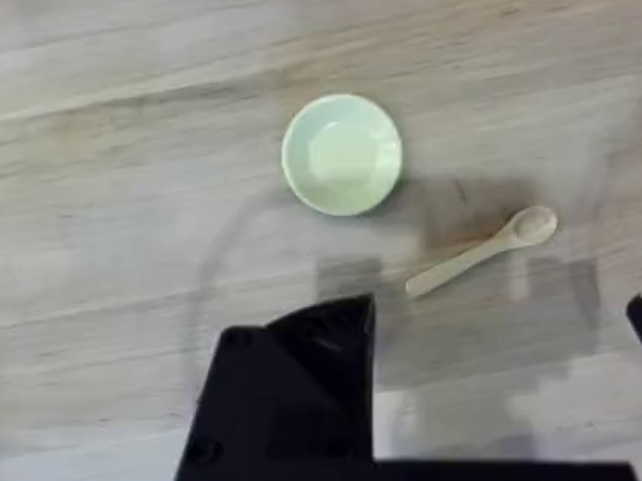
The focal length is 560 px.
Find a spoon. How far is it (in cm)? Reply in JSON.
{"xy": [482, 252], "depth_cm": 37.9}
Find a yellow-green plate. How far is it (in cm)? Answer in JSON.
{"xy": [343, 156], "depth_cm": 38.0}
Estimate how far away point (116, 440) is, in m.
0.396
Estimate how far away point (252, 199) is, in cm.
38.6
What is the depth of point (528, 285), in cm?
38.4
